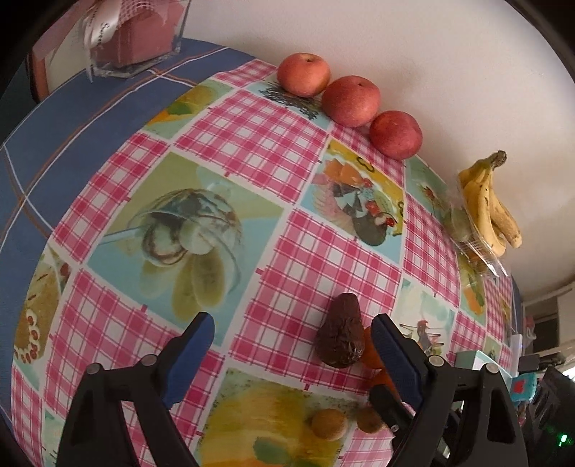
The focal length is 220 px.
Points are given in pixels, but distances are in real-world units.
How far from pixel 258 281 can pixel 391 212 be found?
6.41 inches

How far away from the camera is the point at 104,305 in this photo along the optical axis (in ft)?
0.334

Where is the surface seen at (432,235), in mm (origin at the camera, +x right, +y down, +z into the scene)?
(181, -22, 241)

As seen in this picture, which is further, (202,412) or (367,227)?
(367,227)

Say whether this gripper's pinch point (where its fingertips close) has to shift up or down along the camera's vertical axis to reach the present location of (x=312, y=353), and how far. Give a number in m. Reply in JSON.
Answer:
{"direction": "down", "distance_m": 0.037}

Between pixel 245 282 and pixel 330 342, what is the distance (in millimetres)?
68

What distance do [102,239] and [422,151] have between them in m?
0.446

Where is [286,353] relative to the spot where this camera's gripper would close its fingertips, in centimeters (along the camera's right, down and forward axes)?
(-0.3, 3.3, 0.8)

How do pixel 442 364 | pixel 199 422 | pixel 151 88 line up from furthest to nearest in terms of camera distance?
pixel 151 88 > pixel 199 422 > pixel 442 364

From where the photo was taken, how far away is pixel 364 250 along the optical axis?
0.188 m

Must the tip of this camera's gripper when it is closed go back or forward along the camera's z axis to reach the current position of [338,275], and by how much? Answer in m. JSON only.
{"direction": "forward", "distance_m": 0.041}

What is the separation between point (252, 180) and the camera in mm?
169

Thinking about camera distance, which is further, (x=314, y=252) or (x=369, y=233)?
(x=369, y=233)

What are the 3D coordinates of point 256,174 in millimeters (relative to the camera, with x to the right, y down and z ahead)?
(-29, -65, 172)

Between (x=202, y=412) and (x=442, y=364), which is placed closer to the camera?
(x=442, y=364)

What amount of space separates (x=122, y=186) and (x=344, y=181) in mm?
200

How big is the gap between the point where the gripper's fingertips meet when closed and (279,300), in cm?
2.0

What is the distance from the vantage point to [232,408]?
4.44 inches

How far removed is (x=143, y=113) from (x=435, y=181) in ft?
1.416

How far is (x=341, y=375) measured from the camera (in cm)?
14.7

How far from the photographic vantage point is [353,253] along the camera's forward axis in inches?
7.19

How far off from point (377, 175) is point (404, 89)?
0.573ft

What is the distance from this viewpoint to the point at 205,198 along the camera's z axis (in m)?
0.152

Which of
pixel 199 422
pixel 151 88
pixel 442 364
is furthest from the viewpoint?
pixel 151 88

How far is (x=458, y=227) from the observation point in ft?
0.770

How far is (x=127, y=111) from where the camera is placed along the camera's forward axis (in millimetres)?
147

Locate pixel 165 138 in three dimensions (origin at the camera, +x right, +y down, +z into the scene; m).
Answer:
(-0.111, -0.101, 0.153)
